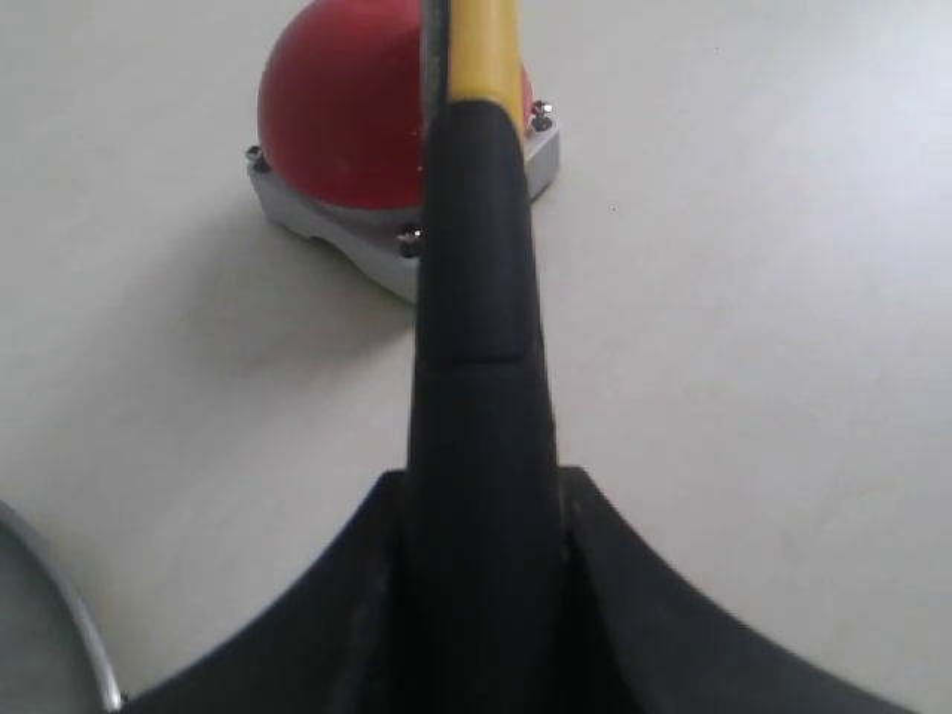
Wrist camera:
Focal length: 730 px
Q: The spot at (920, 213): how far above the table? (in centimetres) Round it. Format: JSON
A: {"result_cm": 0}
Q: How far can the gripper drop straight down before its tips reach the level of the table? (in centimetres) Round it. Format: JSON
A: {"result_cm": 9}
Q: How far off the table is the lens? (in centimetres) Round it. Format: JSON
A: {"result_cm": 21}
